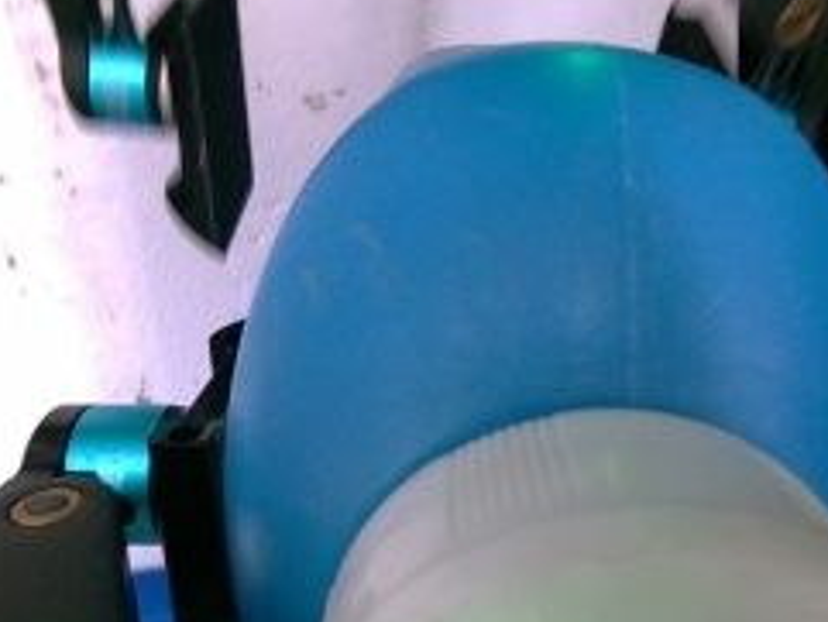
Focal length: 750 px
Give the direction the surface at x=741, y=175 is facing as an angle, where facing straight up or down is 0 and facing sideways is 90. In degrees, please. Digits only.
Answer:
36
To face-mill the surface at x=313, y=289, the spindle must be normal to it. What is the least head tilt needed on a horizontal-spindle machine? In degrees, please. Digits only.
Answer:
51
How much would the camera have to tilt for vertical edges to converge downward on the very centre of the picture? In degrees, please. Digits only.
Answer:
16
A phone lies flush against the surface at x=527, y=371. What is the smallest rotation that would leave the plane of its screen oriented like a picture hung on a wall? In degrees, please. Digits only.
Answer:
62
